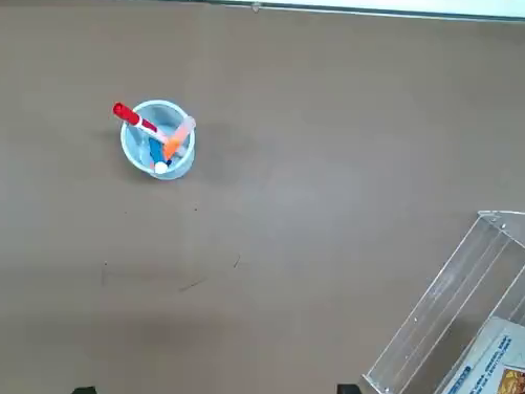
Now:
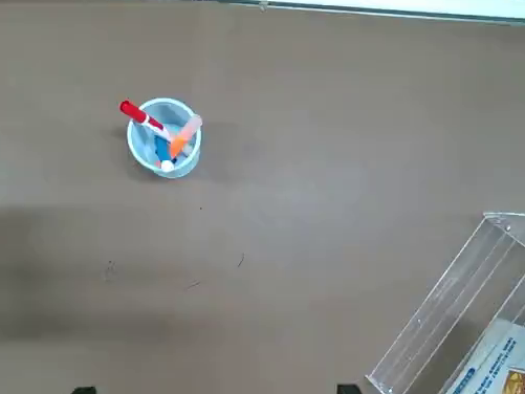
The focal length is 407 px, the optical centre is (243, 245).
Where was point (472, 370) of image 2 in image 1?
[468, 368]
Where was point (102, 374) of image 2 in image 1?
[99, 376]
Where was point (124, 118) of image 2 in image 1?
[117, 121]
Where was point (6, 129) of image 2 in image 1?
[0, 132]
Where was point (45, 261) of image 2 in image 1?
[41, 264]
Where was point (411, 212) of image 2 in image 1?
[406, 211]
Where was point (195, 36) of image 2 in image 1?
[188, 37]
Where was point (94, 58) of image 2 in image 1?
[88, 60]
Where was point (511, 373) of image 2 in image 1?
[507, 371]
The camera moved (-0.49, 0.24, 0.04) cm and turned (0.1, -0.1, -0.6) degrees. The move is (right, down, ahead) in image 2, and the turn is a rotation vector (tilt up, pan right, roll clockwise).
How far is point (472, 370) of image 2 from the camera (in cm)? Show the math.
Same point in image 1: (468, 368)
Lens distortion: small
Without the rotation = (468, 368) rotated by (-0.1, 0.1, 0.6) degrees = (468, 371)
Parallax in x = 468 - 472 = -4 px, too small to triangulate
Depth by eye: about 53.1 cm
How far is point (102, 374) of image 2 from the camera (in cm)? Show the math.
Same point in image 1: (99, 376)
Lens distortion: small
Without the rotation = (99, 376) rotated by (-0.1, 0.1, 0.6) degrees = (98, 375)
Parallax in x = 98 - 102 = -4 px, too small to triangulate
Depth by eye: about 60.4 cm
